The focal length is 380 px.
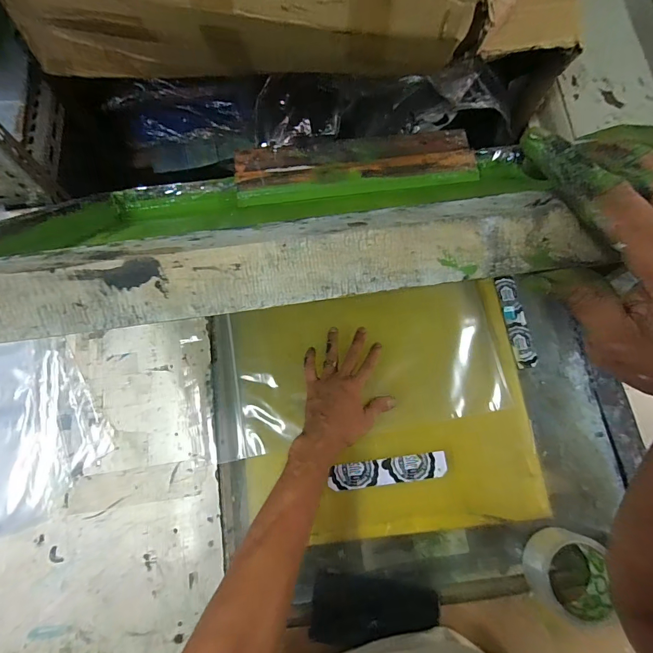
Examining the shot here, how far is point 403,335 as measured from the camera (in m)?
0.56

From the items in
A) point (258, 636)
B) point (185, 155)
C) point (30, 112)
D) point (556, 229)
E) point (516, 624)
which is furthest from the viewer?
point (185, 155)

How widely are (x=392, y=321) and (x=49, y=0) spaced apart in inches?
22.52

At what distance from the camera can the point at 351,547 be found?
2.520ft

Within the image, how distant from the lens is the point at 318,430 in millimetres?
460

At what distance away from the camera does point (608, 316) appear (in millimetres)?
188

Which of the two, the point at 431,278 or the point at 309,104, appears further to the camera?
the point at 309,104

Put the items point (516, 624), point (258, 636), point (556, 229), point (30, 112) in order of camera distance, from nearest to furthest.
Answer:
point (556, 229) → point (258, 636) → point (516, 624) → point (30, 112)

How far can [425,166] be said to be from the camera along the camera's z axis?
0.54 meters

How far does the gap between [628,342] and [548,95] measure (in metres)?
0.74

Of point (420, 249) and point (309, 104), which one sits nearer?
point (420, 249)

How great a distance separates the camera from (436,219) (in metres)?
0.18

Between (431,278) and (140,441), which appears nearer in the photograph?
(431,278)

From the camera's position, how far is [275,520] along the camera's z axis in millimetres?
383

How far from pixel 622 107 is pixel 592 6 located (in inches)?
9.00

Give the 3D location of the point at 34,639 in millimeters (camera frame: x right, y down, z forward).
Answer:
(-349, 374, 460)

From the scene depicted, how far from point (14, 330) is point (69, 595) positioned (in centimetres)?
46.5

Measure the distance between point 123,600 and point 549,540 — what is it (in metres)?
0.53

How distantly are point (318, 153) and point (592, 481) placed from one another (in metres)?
0.58

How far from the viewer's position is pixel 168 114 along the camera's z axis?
78.3cm

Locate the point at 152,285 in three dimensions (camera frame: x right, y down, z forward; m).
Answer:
(-0.084, -0.020, 0.185)

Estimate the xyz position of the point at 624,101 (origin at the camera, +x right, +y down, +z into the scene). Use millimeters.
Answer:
(528, -400, 682)

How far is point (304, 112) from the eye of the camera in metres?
0.72
